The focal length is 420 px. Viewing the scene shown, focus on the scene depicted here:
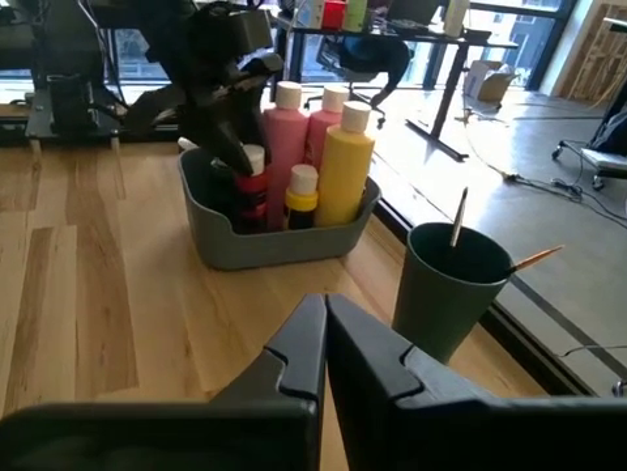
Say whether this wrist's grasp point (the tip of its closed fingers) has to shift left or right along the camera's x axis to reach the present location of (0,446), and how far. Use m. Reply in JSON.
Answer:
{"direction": "left", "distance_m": 0.031}

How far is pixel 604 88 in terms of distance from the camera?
4.792 metres

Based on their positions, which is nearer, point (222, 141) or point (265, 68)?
point (222, 141)

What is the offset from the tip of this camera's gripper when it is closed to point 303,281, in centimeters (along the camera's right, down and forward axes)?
(-1.5, 3.0, 33.2)

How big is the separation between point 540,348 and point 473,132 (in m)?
3.587

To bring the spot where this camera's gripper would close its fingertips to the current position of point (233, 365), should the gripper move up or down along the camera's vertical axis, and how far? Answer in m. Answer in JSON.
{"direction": "down", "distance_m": 0.087}

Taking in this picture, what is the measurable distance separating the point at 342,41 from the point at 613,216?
2.001 m

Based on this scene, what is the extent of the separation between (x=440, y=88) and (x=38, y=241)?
4020 mm

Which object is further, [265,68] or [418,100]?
[418,100]

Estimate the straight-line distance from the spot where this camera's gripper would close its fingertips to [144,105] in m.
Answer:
0.282

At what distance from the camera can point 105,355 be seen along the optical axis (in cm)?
32.6

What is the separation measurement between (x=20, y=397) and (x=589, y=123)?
5.180 meters

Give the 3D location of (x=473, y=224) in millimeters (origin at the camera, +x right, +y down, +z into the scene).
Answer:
(866, -61, 2345)

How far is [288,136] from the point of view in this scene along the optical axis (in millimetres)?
429

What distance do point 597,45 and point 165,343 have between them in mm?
5651

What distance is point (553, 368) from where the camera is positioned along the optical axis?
369 millimetres

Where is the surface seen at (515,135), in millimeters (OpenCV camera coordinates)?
(1733, -862, 3722)

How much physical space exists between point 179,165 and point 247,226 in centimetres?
9.6

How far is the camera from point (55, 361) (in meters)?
0.314

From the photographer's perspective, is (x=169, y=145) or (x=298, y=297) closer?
(x=298, y=297)

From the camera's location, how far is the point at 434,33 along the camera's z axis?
2512 millimetres

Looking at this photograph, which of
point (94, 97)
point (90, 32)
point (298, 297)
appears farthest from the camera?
point (94, 97)

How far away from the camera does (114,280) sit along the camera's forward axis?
396mm

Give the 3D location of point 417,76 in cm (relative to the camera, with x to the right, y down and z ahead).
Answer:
(93.6, -144.1, 387.9)

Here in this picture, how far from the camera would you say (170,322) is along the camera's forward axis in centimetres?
36.6

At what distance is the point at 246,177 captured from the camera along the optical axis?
16.47 inches

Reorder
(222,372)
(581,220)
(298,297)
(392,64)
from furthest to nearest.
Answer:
1. (392,64)
2. (581,220)
3. (298,297)
4. (222,372)
